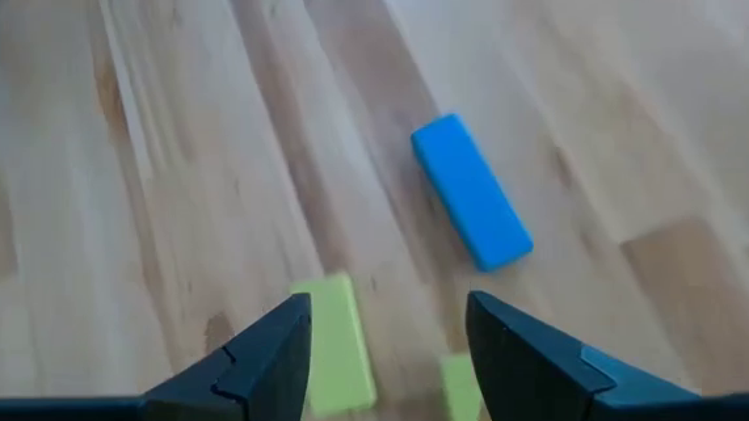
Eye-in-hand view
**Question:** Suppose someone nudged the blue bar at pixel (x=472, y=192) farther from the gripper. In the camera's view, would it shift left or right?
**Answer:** right

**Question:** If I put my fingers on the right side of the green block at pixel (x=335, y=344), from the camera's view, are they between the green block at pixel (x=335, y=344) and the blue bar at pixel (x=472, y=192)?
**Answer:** yes

